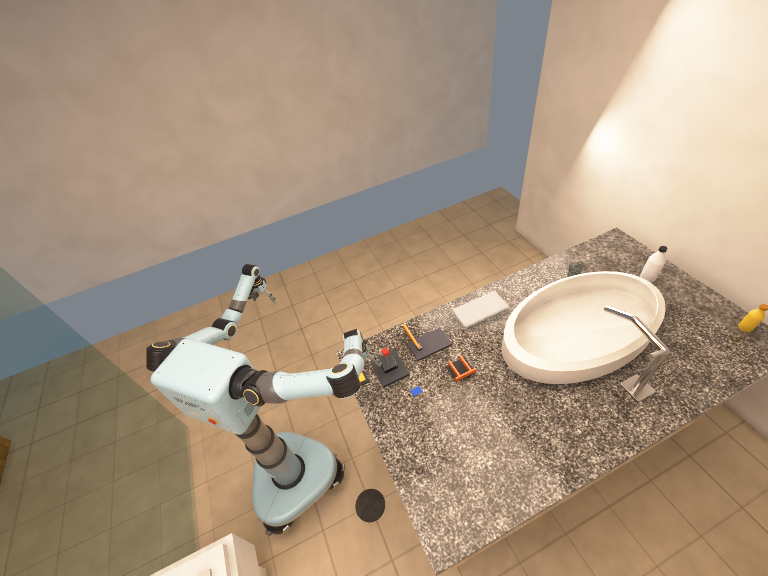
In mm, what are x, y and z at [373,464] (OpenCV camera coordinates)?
(-67, 1120, 2448)

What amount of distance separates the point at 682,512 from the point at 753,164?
1818mm

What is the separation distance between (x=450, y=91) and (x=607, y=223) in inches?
96.72

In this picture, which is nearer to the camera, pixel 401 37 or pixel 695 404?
pixel 695 404

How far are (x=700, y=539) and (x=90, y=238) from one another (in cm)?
506.7

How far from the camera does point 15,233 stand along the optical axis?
11.145 feet

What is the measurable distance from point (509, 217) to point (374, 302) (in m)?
1.71

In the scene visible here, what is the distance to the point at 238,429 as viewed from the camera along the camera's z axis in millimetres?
1473

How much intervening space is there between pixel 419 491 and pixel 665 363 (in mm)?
1260

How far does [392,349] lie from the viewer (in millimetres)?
2000

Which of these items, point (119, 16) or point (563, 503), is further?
point (119, 16)

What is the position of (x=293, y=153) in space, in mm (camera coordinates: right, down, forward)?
(-934, -1388, 3981)

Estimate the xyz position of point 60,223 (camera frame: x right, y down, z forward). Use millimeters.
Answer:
(-2930, -584, 3495)

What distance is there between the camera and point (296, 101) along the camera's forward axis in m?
3.67

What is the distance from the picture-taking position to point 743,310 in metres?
1.91

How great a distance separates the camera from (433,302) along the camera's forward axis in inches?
129.88

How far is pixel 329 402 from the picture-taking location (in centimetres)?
277.9

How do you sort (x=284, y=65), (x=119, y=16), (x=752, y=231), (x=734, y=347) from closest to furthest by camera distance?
(x=734, y=347) → (x=752, y=231) → (x=119, y=16) → (x=284, y=65)

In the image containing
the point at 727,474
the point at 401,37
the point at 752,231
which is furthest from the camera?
the point at 401,37

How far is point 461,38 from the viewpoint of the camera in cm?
395.1

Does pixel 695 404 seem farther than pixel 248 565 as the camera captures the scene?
No

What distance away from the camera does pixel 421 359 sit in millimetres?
1933

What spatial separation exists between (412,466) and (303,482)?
2.921ft
